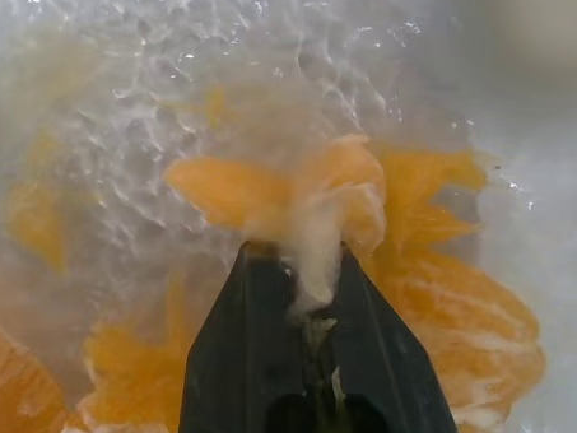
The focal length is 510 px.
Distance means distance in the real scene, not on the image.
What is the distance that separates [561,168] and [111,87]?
10.4 cm

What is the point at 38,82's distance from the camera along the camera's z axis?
10.0 centimetres

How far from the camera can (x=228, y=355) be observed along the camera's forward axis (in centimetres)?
6.7

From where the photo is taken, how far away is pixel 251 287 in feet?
0.253

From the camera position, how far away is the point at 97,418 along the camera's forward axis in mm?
87

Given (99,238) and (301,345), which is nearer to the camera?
(301,345)

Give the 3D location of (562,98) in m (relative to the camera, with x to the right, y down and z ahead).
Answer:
(0.063, -0.027, 0.122)

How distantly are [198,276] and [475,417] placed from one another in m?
0.057

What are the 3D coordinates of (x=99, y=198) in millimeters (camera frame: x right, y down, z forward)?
(-39, -4, 101)

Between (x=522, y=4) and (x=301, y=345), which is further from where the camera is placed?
(x=522, y=4)

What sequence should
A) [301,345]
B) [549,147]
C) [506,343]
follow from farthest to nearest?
[549,147] > [506,343] > [301,345]

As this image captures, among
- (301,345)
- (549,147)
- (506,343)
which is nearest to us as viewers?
(301,345)

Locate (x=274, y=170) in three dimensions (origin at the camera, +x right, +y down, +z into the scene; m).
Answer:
(-0.003, -0.009, 0.100)

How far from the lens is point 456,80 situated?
117mm

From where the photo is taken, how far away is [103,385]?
8.8 centimetres

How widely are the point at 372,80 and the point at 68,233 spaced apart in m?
0.073

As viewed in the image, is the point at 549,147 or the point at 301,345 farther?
the point at 549,147

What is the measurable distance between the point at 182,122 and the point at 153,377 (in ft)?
0.166

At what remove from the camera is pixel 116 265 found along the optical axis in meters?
0.101

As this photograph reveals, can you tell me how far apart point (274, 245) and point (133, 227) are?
0.105ft

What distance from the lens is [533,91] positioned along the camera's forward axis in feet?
0.395

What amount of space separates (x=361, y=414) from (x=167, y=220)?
5.5 centimetres

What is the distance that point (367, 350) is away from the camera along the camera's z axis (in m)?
0.068
